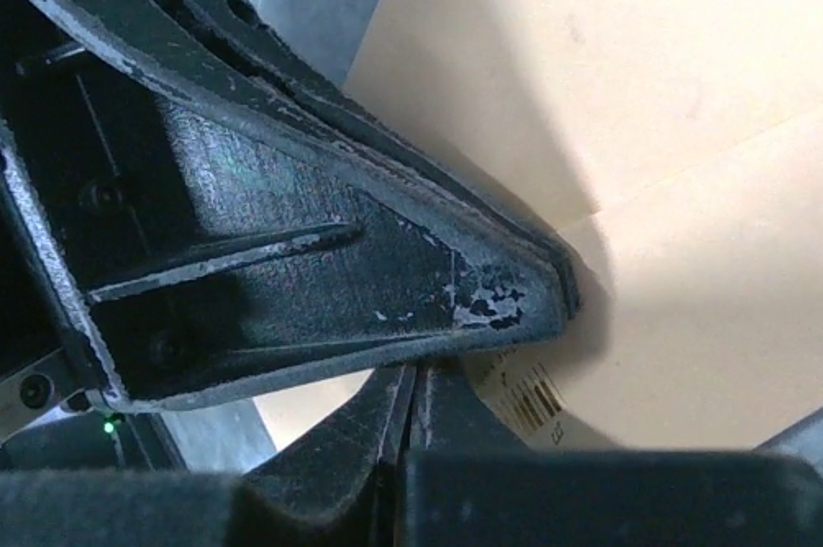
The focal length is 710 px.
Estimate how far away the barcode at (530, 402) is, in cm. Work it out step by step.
Actual span ≈ 1.2 cm
Edges: (506, 373), (547, 422)
Span in the image = √((547 − 506)² + (422 − 373)²) = 64 px
Depth = focal length × actual span / span in the image = 710 × 1.2 / 64 = 13.3 cm
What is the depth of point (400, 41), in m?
0.148
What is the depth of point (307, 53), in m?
0.182
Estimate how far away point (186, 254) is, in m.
0.126
